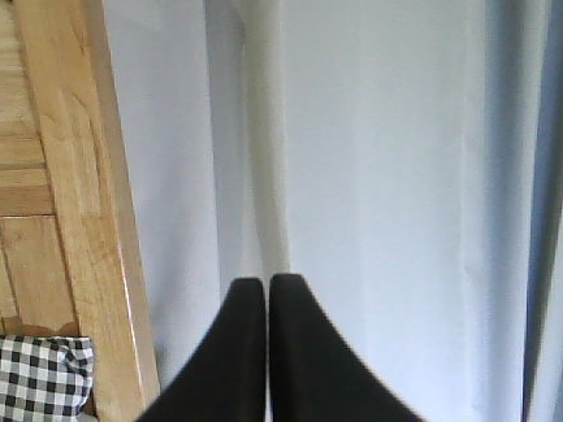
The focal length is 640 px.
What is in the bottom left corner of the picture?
A checkered cloth
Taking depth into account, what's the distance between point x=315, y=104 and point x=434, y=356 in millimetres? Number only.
340
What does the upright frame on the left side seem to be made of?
Wood
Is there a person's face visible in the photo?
No
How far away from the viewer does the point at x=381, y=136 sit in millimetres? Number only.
719
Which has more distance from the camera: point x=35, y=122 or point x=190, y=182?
point x=190, y=182
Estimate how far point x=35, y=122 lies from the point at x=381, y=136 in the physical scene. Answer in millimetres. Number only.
367
